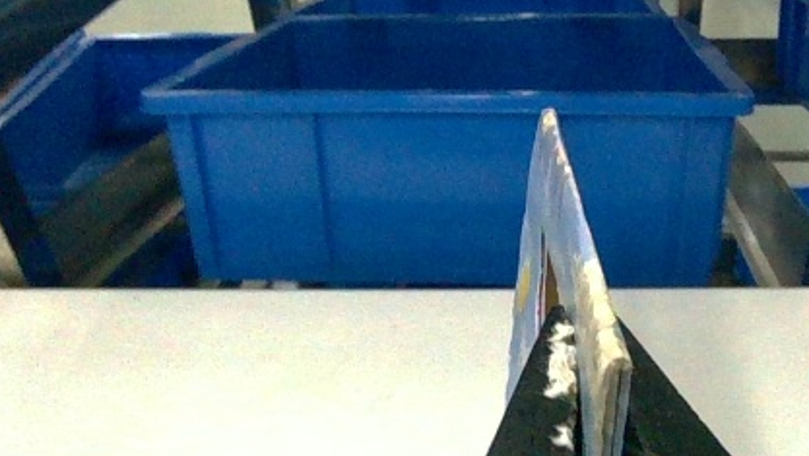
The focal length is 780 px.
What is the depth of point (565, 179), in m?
0.128
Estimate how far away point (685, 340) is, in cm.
52.9
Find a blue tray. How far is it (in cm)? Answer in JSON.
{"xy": [354, 150], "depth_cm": 62.6}
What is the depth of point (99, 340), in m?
0.553
